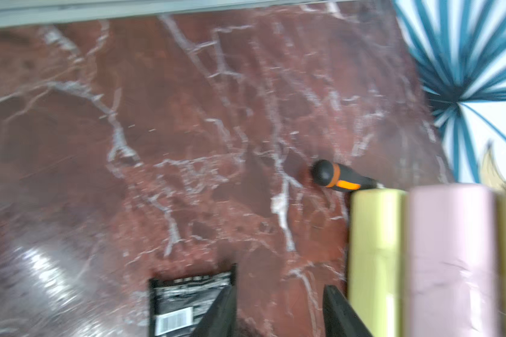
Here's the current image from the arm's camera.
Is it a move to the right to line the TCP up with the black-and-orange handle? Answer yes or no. yes
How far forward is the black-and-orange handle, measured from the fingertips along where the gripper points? 16.6 centimetres
